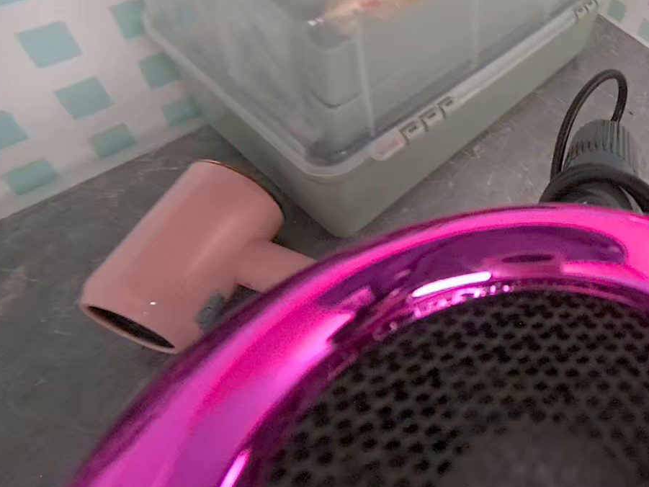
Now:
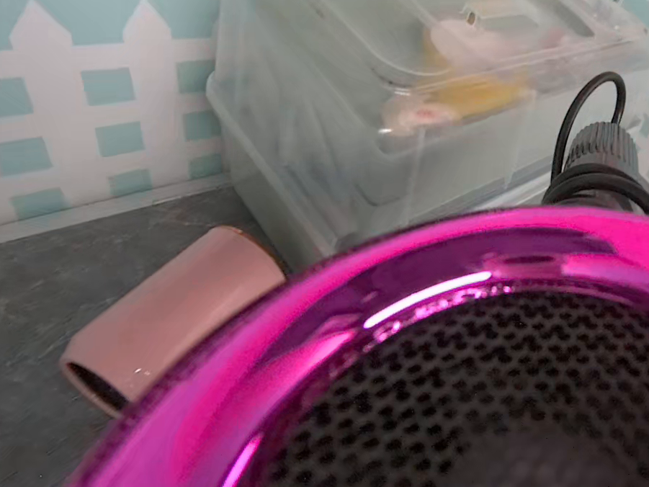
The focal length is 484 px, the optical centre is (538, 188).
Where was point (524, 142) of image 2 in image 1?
[483, 15]
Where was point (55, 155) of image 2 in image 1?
[26, 125]
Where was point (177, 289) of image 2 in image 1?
[170, 226]
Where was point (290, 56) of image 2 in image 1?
out of view
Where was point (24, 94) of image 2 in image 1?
out of view
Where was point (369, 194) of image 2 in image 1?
[323, 95]
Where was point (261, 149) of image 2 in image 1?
[213, 76]
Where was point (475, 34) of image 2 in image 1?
out of view
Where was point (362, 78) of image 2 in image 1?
out of view
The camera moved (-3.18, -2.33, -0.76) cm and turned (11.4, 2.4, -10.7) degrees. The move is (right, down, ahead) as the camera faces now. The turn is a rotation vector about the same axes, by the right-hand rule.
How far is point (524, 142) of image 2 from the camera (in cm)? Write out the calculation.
In image 1: (483, 15)
Lens distortion: small, but non-square pixels can throw off triangulation
Depth: about 42.0 cm
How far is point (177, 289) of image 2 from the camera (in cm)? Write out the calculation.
In image 1: (170, 226)
Lens distortion: small
Without the rotation = (170, 226) rotated by (-11.4, -2.4, 10.7) degrees = (118, 252)
Shift in x = 118 - 177 = -59 px
Pixels from centre = 118 - 538 = -420 px
Depth = (focal length * move right - pixels from centre * move ahead) / shift = (484 * (-3.18) - (-420) * (-0.76)) / (-59) = (-1539.12 - 319.2) / (-59) = -1858.32 / (-59) = 31.5 cm
